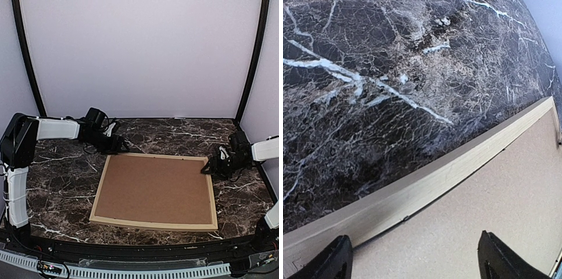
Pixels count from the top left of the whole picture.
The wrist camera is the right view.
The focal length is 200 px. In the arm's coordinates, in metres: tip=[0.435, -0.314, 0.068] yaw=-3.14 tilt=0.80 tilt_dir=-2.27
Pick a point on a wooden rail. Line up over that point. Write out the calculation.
Wooden rail: pixel (422, 186)
Where the gripper would land: (387, 231)
Error right in the picture: about 0.021 m
Error up in the picture: about 0.030 m
Picture right, in the arm's axes = (cos(yaw), sin(yaw)) = (cos(-3.14), sin(-3.14)) = (-1.000, -0.002)
Picture up, in the arm's axes = (-sin(yaw), cos(yaw)) = (0.002, -1.000)
Move = error right * picture right + error up * picture up = 0.021 * (-1.000, -0.002) + 0.030 * (0.002, -1.000) = (-0.021, -0.030) m
New position = tip + move = (0.435, -0.314) + (-0.021, -0.030) = (0.414, -0.344) m
Length of the move = sqrt((-0.021)^2 + (-0.030)^2) = 0.037 m
Lined up to begin with (within 0.02 m)? 0.037 >= 0.02, so no
